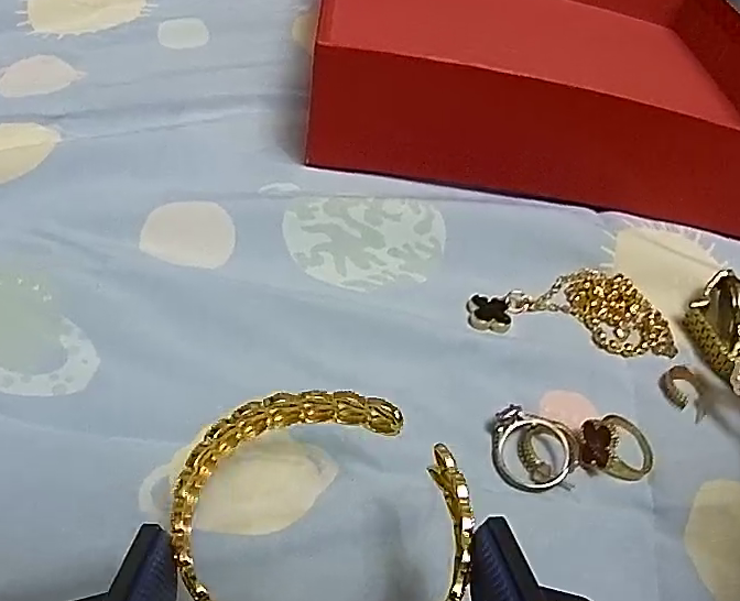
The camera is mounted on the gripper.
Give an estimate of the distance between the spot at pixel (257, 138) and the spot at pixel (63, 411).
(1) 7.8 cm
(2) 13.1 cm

(2)

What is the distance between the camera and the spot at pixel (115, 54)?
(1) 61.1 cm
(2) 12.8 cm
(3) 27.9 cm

(3)

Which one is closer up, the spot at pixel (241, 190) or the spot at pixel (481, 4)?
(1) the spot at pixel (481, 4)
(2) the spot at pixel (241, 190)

(2)

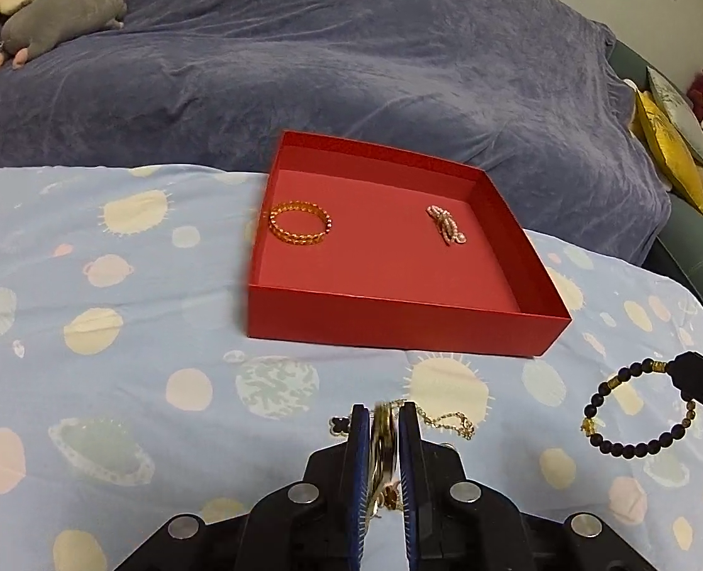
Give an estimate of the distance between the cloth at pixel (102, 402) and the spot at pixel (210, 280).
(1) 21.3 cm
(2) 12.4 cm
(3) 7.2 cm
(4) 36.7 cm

(2)

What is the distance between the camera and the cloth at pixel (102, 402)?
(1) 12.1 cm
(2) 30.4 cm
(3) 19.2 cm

(3)

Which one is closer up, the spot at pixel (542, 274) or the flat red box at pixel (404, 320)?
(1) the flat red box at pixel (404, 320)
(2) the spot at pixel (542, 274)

(1)

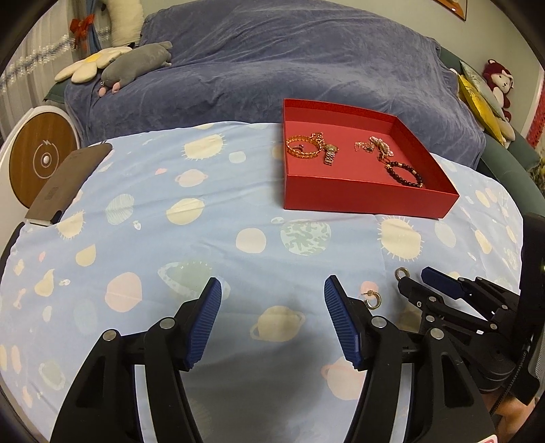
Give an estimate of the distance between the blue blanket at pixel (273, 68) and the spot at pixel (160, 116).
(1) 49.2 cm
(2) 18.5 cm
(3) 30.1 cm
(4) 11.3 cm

(1)

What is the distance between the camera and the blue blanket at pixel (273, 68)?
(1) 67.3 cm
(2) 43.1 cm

(1)

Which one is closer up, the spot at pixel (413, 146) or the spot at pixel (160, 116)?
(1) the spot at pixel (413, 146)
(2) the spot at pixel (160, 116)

(1)

